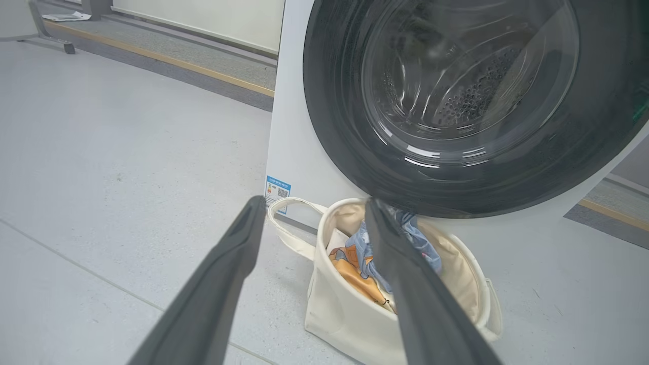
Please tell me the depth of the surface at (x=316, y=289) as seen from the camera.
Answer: 43.3 centimetres
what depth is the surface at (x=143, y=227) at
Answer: 60.8 centimetres
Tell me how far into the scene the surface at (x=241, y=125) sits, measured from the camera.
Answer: 106.4 centimetres
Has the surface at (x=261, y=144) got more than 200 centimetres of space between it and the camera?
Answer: no
